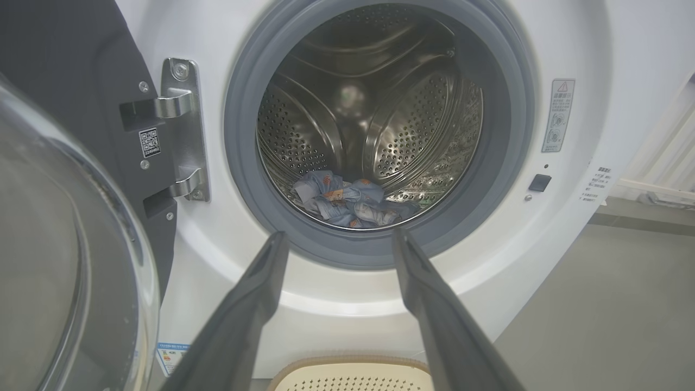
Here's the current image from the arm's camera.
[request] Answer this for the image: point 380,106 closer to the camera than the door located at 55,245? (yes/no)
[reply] No.
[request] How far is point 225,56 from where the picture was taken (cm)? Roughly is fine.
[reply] 23
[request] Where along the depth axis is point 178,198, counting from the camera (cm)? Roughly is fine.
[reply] 30
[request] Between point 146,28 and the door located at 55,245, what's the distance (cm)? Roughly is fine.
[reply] 18
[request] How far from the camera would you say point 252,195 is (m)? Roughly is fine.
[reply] 0.31
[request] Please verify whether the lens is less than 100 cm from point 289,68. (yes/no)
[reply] Yes.
